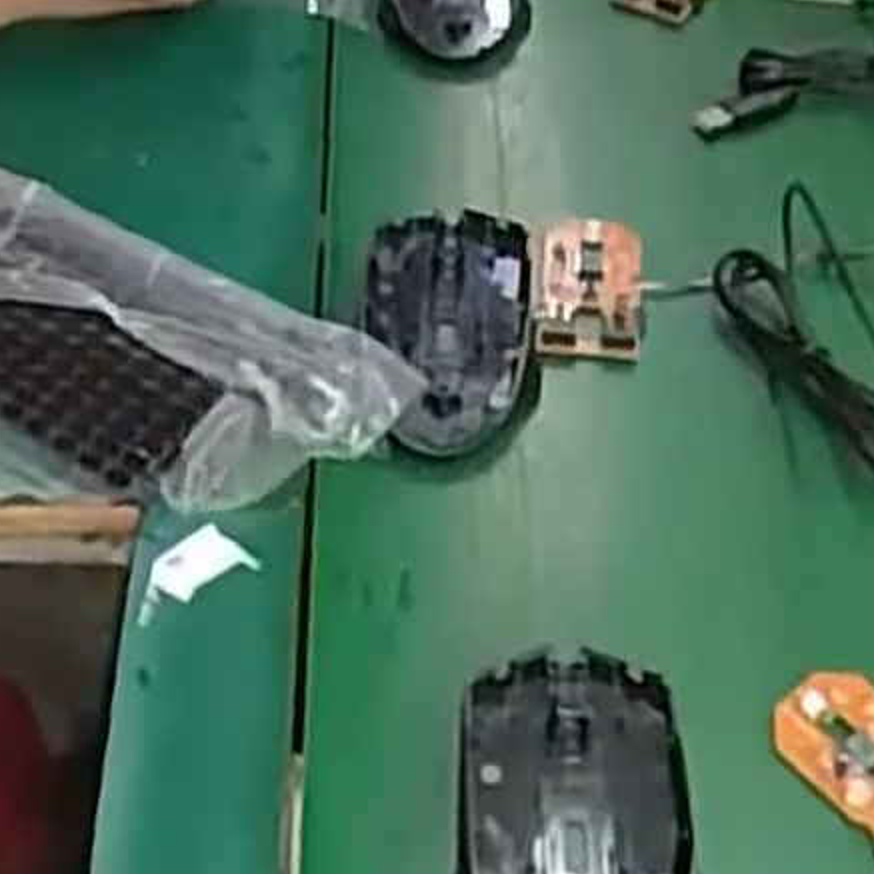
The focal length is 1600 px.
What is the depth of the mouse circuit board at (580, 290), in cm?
58.9
